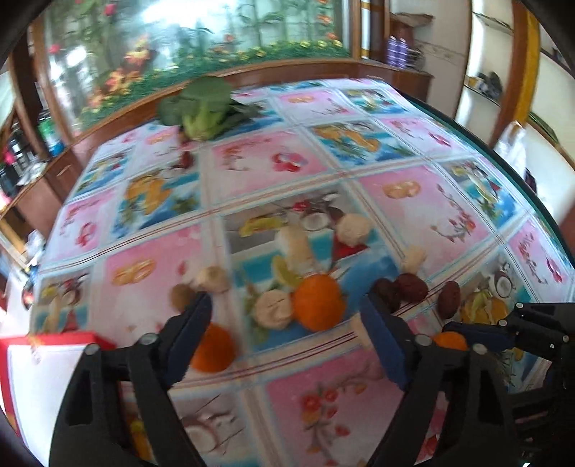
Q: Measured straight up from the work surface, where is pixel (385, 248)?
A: 0.0 centimetres
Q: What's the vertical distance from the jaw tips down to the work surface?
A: 2.4 centimetres
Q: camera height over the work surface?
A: 14.9 centimetres
